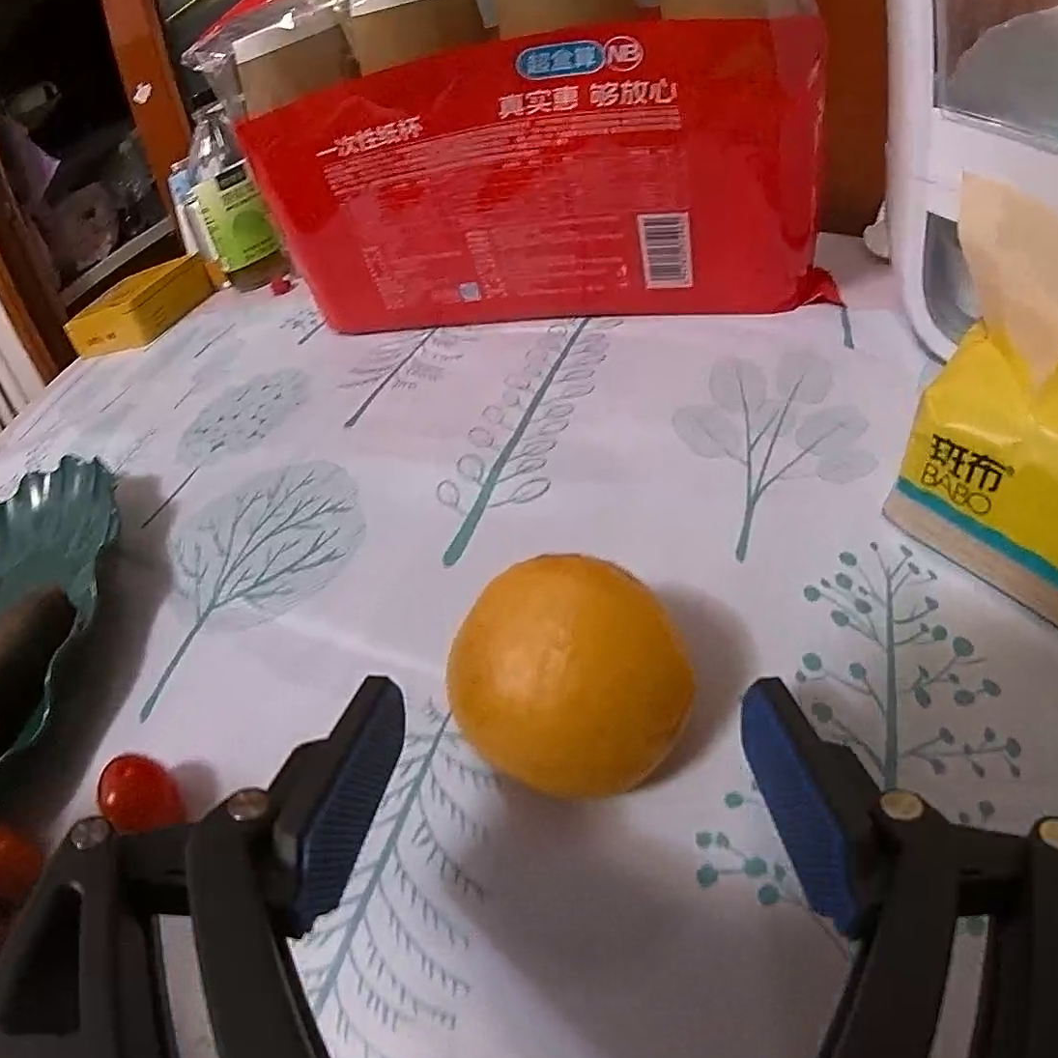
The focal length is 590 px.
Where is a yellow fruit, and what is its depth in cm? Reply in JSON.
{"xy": [567, 665], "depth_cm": 10.5}
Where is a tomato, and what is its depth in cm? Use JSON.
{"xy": [137, 791], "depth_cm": 11.8}
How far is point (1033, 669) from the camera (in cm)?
12.7
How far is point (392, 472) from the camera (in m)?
0.22
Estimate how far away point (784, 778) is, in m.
0.09
